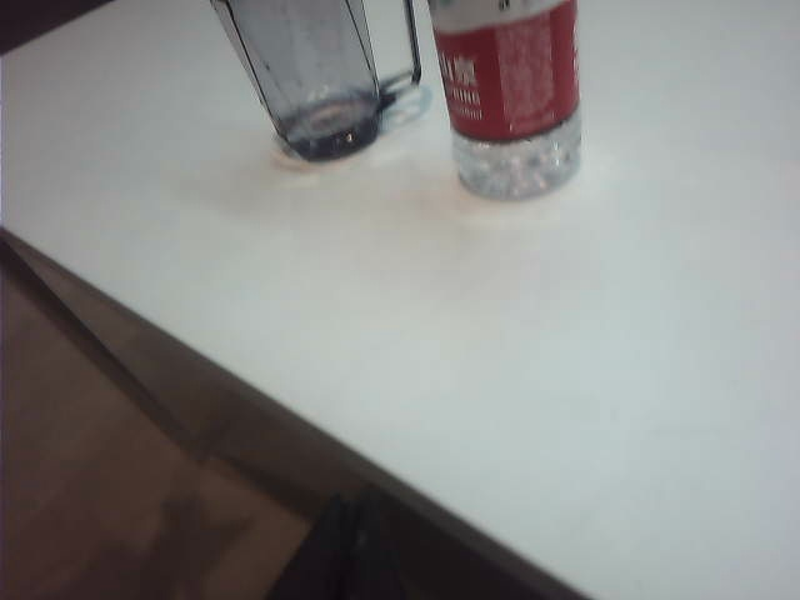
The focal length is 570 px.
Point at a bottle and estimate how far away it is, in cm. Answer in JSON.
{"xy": [506, 50], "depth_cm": 23.1}
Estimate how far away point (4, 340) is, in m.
1.74
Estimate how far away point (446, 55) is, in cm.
24.6
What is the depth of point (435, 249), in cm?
27.4
